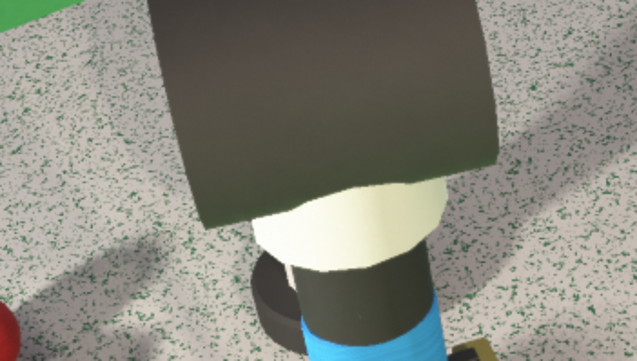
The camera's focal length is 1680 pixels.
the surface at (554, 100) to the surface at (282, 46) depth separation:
87.4 centimeters.
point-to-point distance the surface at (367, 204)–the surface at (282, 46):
7.7 centimeters.
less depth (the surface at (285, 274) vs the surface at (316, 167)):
The surface at (316, 167).
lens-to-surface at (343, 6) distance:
59.5 centimeters.
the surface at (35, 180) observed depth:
150.5 centimeters.
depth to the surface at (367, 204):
63.7 centimeters.
